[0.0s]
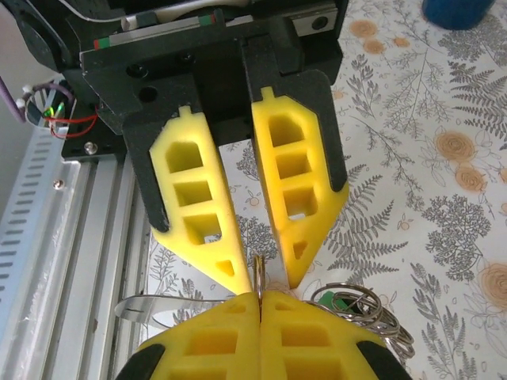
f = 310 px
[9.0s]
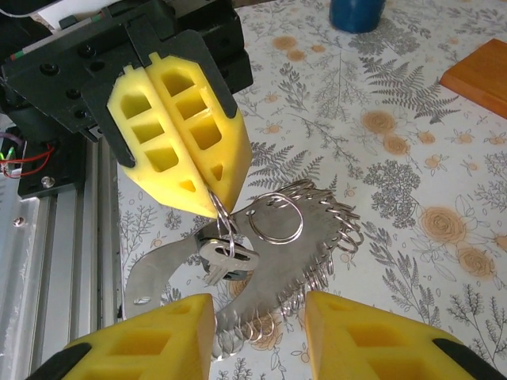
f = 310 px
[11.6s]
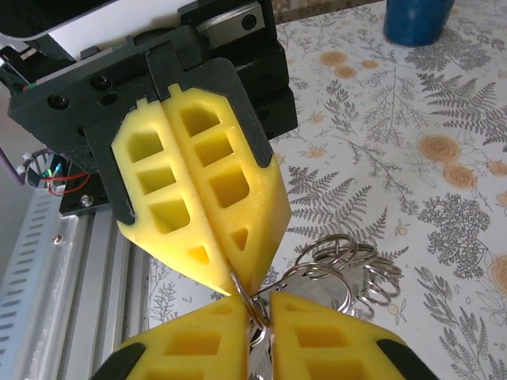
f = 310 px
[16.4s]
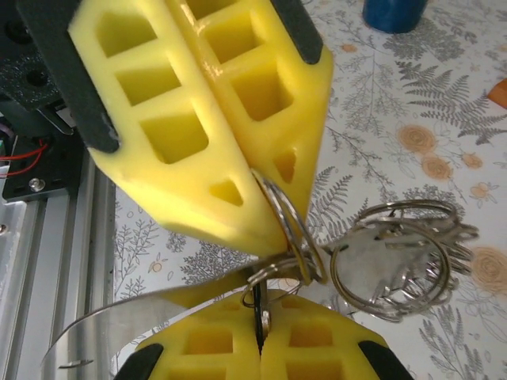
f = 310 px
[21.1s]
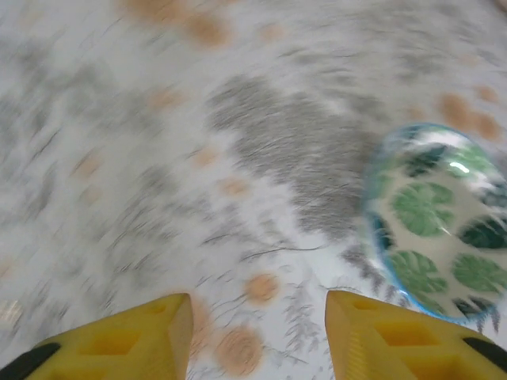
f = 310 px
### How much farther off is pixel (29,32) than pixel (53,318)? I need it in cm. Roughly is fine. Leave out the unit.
3

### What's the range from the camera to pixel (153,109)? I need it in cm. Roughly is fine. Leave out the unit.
20

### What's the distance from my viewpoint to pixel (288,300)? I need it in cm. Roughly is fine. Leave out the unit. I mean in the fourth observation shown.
8

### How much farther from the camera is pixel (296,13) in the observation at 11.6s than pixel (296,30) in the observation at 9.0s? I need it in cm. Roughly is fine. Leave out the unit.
11

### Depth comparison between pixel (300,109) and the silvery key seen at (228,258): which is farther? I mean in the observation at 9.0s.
pixel (300,109)

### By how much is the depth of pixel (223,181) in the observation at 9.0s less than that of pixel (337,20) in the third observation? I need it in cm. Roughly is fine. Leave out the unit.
41

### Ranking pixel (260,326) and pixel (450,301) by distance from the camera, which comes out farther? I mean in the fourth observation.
pixel (450,301)

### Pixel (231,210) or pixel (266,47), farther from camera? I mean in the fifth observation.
pixel (266,47)

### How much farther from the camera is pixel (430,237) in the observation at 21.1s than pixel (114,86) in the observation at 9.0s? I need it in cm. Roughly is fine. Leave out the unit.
11

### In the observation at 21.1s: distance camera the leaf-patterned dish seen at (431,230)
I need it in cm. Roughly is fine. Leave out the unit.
23

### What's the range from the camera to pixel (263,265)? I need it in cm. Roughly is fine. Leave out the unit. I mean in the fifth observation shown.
20

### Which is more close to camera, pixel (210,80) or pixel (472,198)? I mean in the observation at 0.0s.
pixel (210,80)

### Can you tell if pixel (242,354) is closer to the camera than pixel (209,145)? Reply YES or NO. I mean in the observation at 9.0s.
NO

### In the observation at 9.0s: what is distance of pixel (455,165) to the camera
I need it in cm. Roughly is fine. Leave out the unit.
34

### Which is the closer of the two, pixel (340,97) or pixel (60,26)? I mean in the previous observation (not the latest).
pixel (60,26)

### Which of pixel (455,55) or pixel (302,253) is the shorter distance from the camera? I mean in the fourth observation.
pixel (302,253)

